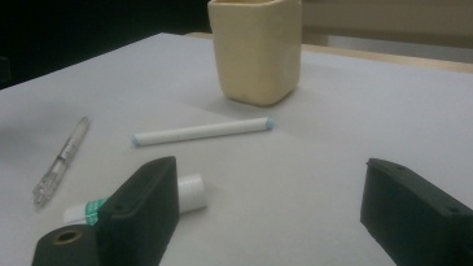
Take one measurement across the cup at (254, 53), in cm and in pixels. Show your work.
Real size ~ 10.0 cm
Endpoints: (215, 53), (299, 53)
Size in pixels = 299 - 215 = 84 px
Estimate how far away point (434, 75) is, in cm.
36.3
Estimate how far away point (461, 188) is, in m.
0.209
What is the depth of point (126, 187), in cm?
7.8
